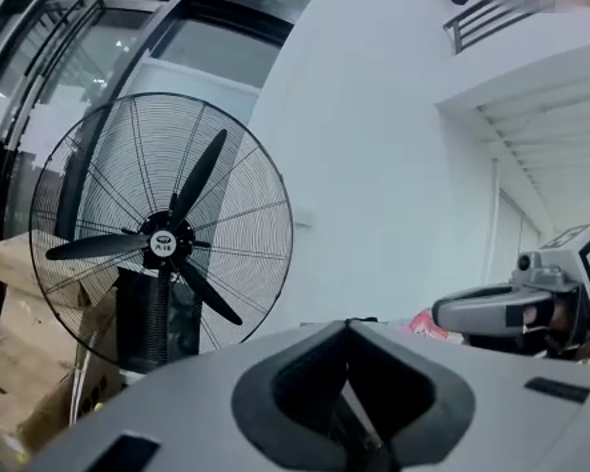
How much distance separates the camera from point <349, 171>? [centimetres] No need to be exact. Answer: 97 centimetres
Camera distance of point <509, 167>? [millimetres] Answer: 1467 millimetres
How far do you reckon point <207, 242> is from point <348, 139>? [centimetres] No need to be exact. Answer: 82 centimetres
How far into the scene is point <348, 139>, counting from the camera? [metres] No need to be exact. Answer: 0.95 metres
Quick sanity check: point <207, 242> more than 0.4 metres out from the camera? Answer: yes
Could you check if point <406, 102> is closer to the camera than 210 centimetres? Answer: yes
